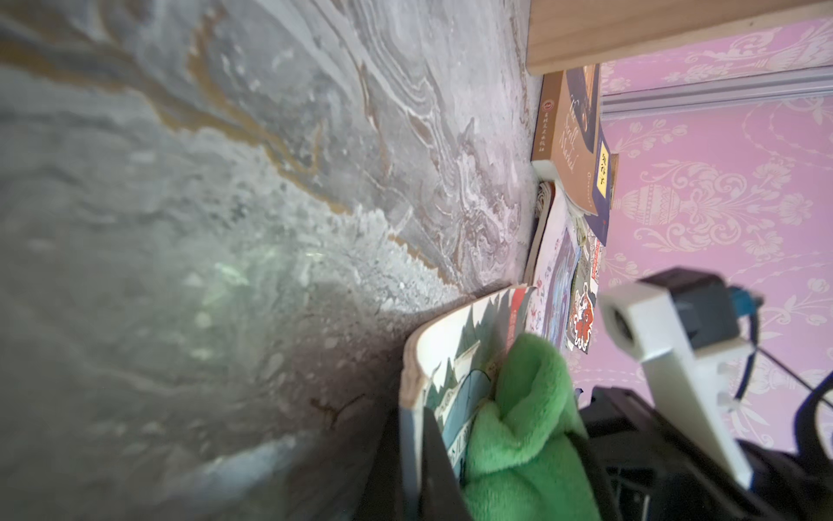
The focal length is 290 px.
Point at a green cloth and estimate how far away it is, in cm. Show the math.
Location: (525, 471)
Edges: (472, 427), (584, 427)
Apparent size = 584 - 472 = 112 px
Real size ≈ 6.3 cm
Distance from the camera = focal length · real size / apparent size = 290 · 6.3 / 112 = 16.3 cm
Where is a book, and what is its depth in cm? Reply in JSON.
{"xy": [565, 143], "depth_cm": 23.4}
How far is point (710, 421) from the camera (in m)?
0.142
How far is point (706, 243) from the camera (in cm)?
56.9
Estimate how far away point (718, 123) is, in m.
0.569
